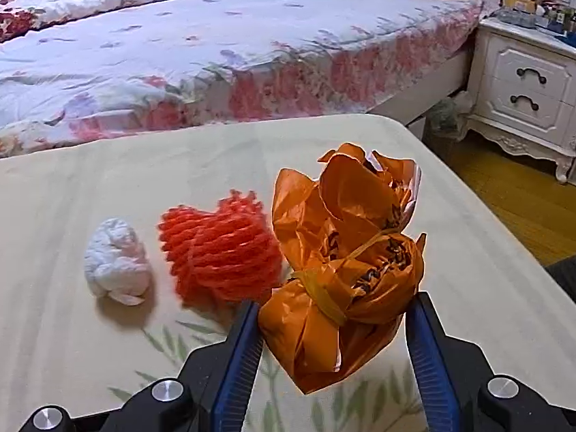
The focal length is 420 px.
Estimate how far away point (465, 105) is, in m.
1.502
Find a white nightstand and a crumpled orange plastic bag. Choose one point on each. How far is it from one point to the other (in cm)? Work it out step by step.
White nightstand: pixel (533, 83), depth ≈ 147.0 cm
Crumpled orange plastic bag: pixel (349, 267), depth ≈ 10.5 cm
Gap across the image ≈ 93.1 cm
Depth gap = 147.0 - 10.5 = 136.5 cm
Total distance = √(gap across the image² + depth gap²) = √(93.1² + 136.5²) = 165.2 cm
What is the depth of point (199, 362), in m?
0.087
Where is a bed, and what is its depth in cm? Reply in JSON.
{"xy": [192, 49], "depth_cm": 65.7}
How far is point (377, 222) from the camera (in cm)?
11.6
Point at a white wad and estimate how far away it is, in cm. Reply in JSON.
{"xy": [117, 260], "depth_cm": 19.4}
